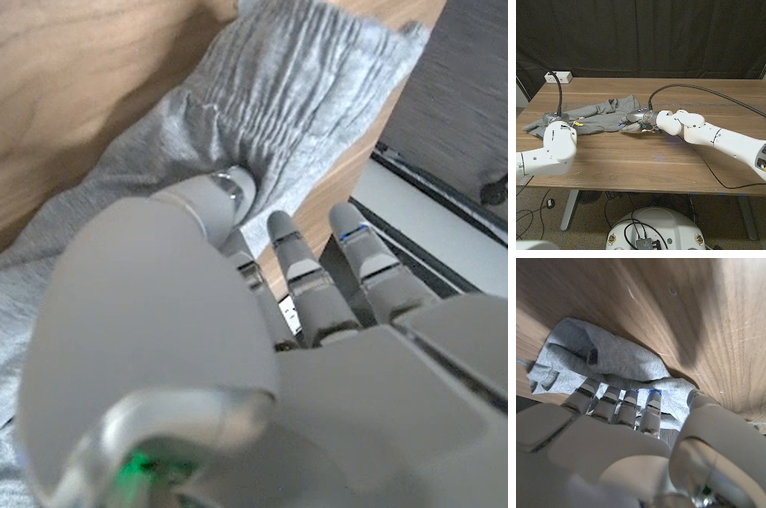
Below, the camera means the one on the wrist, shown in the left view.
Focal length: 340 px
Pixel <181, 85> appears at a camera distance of fourteen centimetres.
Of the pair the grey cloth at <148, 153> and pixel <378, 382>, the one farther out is the grey cloth at <148, 153>.
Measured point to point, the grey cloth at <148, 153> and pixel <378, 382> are eleven centimetres apart.
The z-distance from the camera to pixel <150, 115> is thirteen centimetres.
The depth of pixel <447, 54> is one hundred forty-six centimetres.
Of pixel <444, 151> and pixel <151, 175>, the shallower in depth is pixel <151, 175>.
